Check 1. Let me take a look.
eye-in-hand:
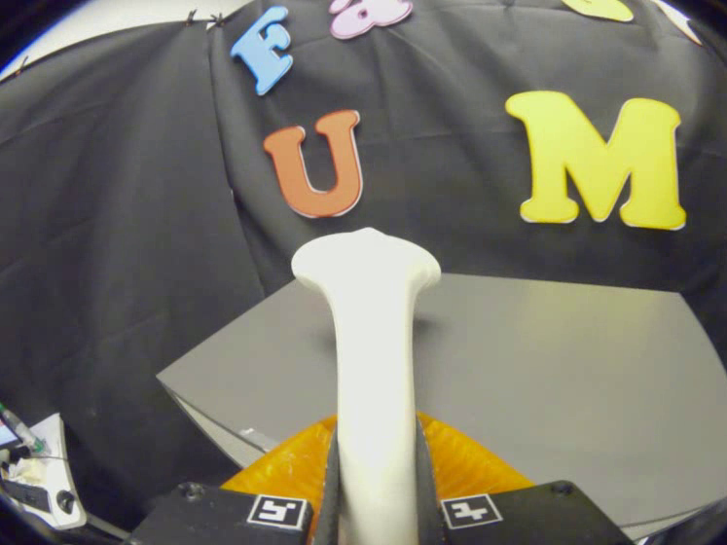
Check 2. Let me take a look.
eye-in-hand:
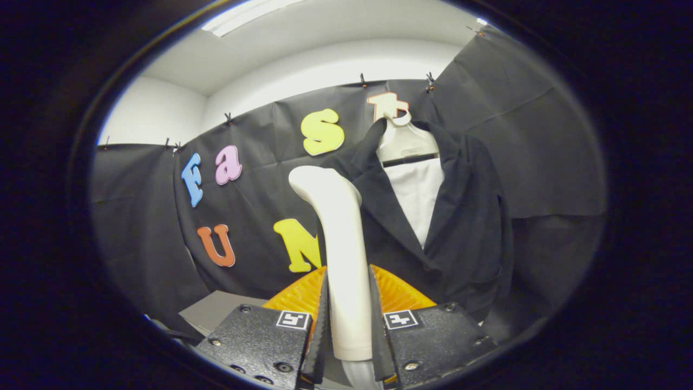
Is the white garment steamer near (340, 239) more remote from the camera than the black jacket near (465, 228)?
No

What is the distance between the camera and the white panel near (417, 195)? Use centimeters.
31.3 cm

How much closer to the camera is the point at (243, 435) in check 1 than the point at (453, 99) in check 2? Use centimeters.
39.3 cm

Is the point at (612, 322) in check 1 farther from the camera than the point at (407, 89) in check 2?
No

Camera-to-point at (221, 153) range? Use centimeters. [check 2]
76.5 cm

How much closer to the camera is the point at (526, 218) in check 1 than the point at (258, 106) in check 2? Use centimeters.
15.5 cm

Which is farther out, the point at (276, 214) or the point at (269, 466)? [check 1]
The point at (276, 214)

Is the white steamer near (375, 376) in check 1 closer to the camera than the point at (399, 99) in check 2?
Yes

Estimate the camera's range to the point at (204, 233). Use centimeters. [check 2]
77.4 cm

